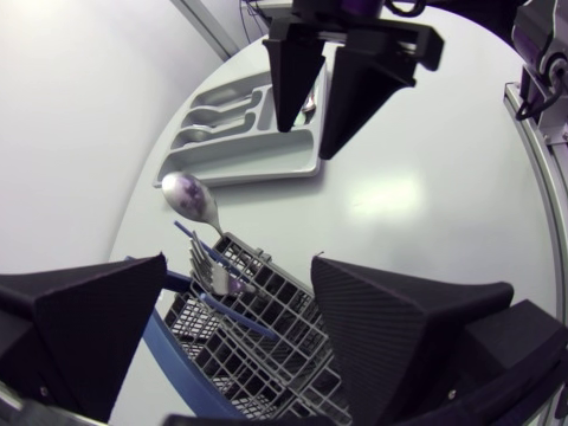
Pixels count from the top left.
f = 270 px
camera-to-spot at (194, 406) distance - 101 mm
dist the spot at (194, 406) to the spot at (142, 238) - 533 mm
point-to-point distance the spot at (129, 398)–the spot at (19, 150) - 606 mm
